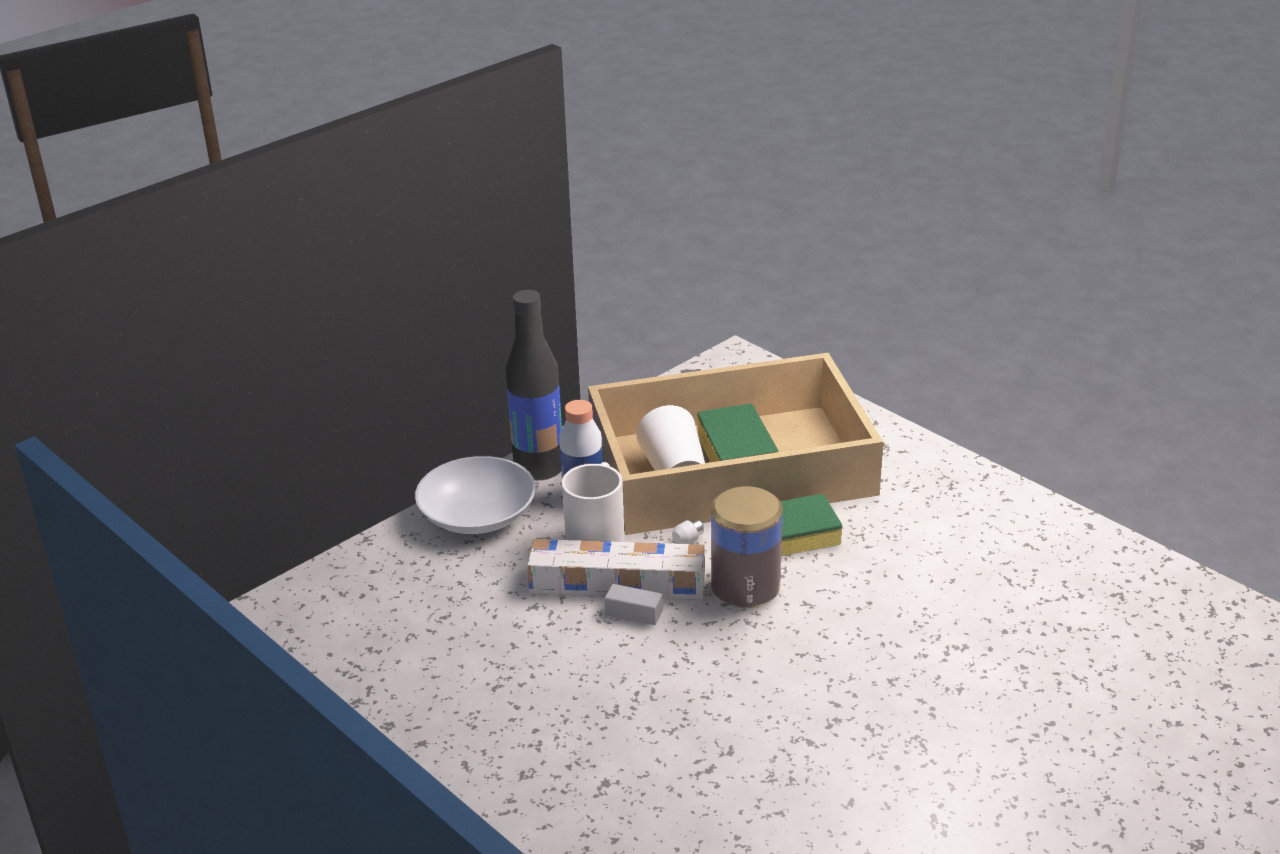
Input: Depth estimate for the block at 633,604, please. Use feet. Write numbers in words.
Output: six feet
Input: Please tell me whether the spot at pixel 242,333 or the mug at 593,503 is farther from the camera.
Output: the spot at pixel 242,333
Input: please estimate depth for the sponge at 733,433
Use feet. Write numbers in words.
Output: six feet
Input: How far away does the box at 616,567 sit from the point where this was shot? Use feet. Write numbers in words.
Output: six feet
Input: Given the spot at pixel 519,434 and the spot at pixel 663,358, return the one closer to the camera.
Output: the spot at pixel 519,434
Input: Which is at a greater distance from the camera, the spot at pixel 775,587 or the spot at pixel 715,360?
Output: the spot at pixel 715,360
Input: distance from camera to the spot at pixel 16,306? Use feet. Write numbers in words.
Output: six feet
